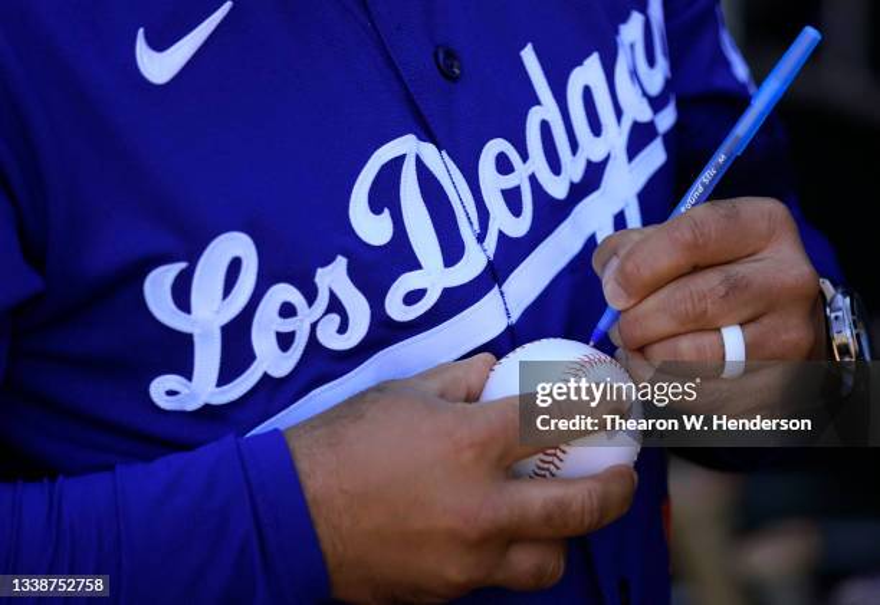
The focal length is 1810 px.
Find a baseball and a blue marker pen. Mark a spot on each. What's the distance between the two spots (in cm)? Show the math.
Baseball: at (583, 447), depth ≈ 76.8 cm
Blue marker pen: at (736, 140), depth ≈ 82.9 cm
Offset across the image ≈ 15.6 cm
Depth offset = 82.9 - 76.8 = 6.1 cm
Distance = √(offset across the image² + depth offset²) = √(15.6² + 6.1²) = 16.8 cm
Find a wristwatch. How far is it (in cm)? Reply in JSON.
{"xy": [846, 324], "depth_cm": 86.2}
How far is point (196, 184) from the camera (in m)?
0.746
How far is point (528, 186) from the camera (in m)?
0.850
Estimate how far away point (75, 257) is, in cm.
72.7
